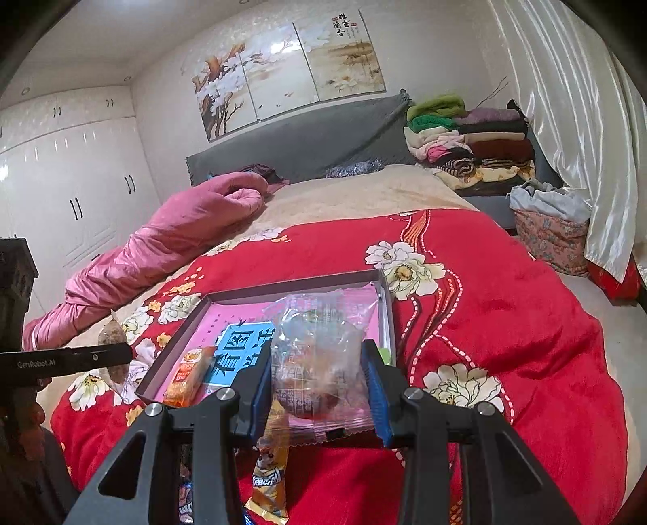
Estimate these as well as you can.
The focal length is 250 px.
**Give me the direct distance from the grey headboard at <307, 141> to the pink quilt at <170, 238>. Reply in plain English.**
That's roughly 156 cm.

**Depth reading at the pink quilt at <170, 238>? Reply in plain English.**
Looks like 73 cm.

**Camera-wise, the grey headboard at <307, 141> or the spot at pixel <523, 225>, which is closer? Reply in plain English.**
Going with the spot at pixel <523, 225>.

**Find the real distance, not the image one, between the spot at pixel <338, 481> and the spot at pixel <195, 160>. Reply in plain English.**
I get 273 cm.

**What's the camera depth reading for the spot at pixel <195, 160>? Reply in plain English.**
About 209 cm from the camera.

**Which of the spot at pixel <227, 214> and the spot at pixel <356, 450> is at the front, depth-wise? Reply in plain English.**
The spot at pixel <356, 450>, by the look of it.

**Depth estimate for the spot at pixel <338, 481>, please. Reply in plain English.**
Depth: 14 cm.

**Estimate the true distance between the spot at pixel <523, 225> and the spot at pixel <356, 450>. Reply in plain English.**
It comes to 141 cm.

